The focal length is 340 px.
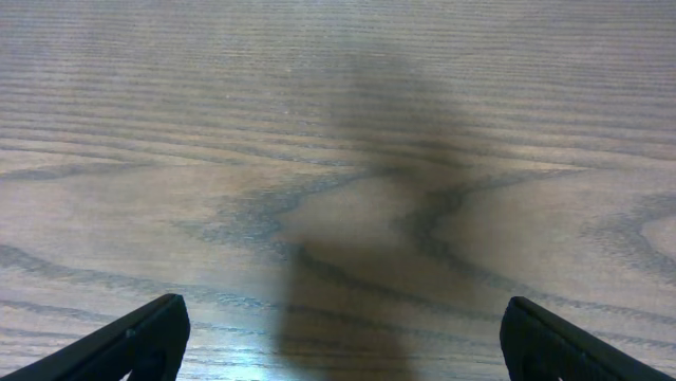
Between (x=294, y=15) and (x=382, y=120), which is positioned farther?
(x=294, y=15)

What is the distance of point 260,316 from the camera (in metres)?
0.177

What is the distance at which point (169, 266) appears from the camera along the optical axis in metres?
0.186

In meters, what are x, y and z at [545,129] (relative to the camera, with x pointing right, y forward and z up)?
(0.121, 0.201, 0.036)

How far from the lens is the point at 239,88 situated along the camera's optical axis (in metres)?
0.217

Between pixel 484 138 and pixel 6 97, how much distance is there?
11.96 inches

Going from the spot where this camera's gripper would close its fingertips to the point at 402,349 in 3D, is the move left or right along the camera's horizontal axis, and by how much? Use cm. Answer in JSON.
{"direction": "right", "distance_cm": 3.2}

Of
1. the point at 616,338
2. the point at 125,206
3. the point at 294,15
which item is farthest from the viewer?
the point at 294,15

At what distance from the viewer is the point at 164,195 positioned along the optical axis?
0.649ft

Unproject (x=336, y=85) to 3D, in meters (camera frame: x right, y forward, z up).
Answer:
(-0.002, 0.215, 0.067)

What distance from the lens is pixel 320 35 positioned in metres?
0.227

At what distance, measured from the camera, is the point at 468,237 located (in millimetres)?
185

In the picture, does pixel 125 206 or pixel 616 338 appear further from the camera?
pixel 125 206

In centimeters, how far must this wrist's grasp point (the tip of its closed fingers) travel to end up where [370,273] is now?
8.8

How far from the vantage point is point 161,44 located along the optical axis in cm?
22.9

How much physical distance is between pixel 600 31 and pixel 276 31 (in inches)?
8.37

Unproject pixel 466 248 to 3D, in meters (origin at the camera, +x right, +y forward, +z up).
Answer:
(0.067, 0.183, -0.030)

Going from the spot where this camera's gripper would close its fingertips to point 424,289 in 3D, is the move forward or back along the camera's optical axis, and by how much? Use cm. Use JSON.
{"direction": "forward", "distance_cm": 8.2}

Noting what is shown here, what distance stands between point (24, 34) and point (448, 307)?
1.075 ft

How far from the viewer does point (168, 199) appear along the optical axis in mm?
197

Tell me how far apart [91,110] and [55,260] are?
94 millimetres

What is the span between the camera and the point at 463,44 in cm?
22.1

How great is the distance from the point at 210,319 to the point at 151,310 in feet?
0.347

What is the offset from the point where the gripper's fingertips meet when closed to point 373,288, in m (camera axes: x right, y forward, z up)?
(0.018, 0.083, -0.017)

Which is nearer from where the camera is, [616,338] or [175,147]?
[616,338]

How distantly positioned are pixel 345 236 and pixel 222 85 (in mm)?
125

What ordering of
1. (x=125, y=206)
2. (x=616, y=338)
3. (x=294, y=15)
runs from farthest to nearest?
(x=294, y=15)
(x=125, y=206)
(x=616, y=338)
